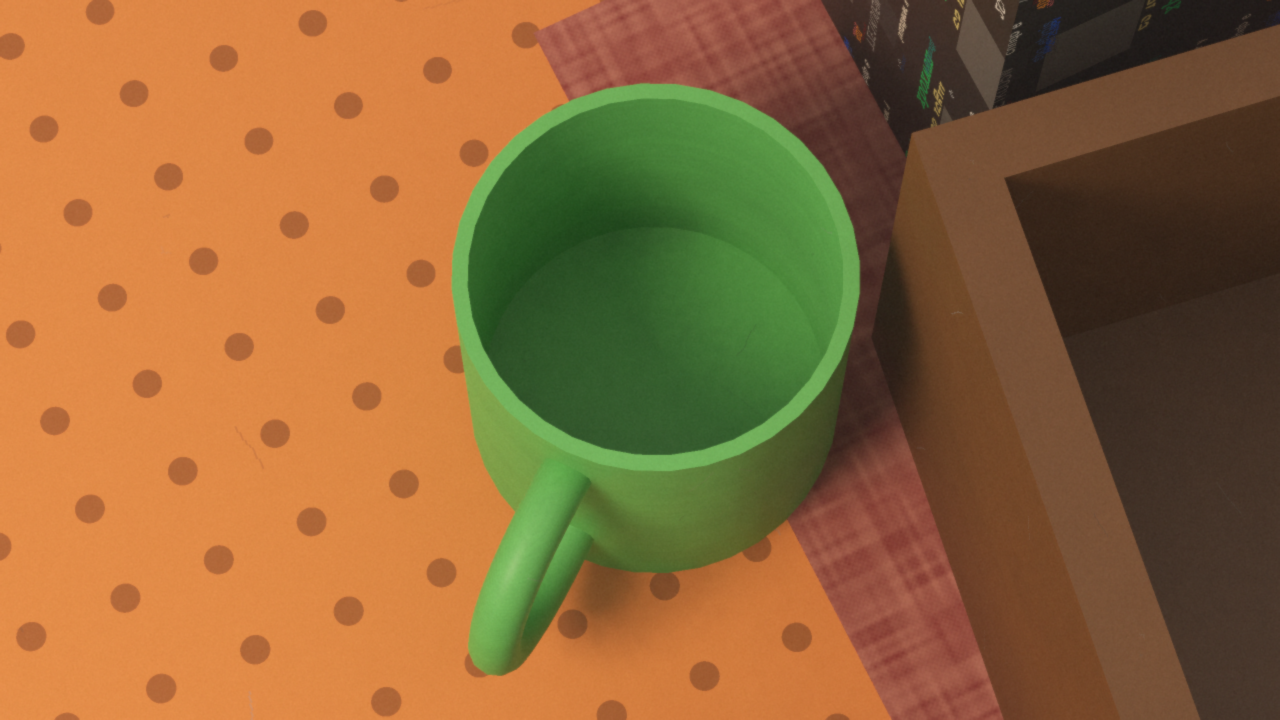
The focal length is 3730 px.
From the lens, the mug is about 764 millimetres away.
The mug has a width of 72 millimetres.
